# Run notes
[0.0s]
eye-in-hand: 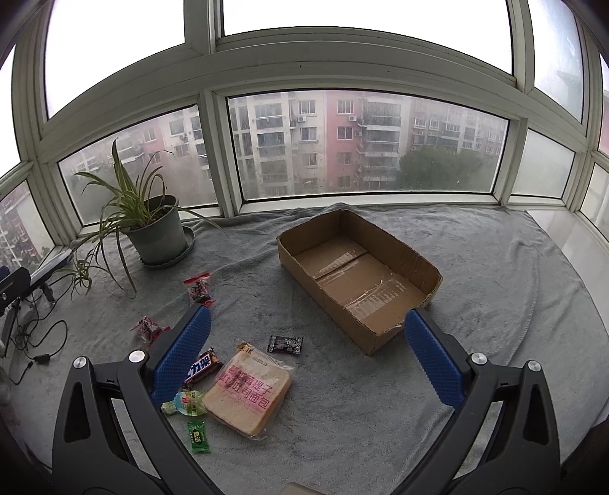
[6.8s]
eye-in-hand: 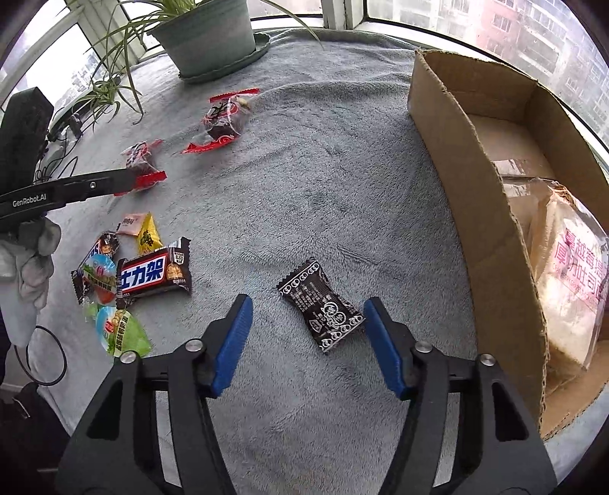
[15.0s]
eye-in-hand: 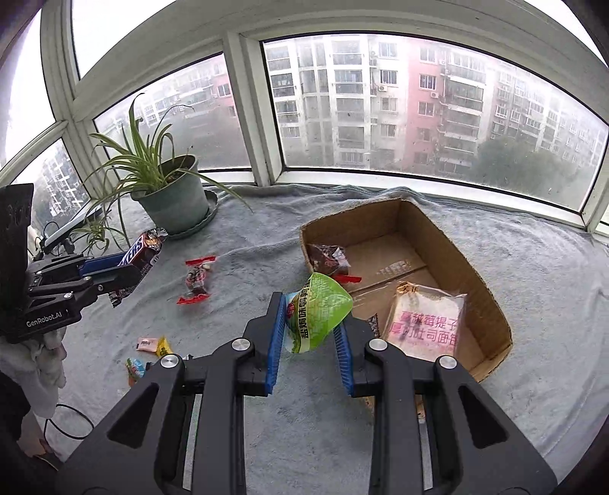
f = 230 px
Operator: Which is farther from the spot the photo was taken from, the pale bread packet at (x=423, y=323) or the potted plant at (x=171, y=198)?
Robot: That's the potted plant.
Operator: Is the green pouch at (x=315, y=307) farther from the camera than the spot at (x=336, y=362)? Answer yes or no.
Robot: no
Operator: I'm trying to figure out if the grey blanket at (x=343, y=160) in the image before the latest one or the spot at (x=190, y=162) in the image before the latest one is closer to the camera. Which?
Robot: The closer one is the grey blanket at (x=343, y=160) in the image before the latest one.
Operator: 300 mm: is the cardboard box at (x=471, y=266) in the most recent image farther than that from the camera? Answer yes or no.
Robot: no
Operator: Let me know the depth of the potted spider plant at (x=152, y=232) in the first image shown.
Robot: 388 mm or so.
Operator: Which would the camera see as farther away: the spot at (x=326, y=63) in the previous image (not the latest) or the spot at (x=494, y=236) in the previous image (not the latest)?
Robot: The spot at (x=326, y=63) in the previous image (not the latest) is the more distant one.
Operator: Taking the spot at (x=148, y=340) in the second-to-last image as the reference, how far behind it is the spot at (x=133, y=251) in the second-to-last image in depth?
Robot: Just about 30 mm.
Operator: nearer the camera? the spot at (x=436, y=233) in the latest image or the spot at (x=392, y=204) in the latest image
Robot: The spot at (x=436, y=233) in the latest image is closer.
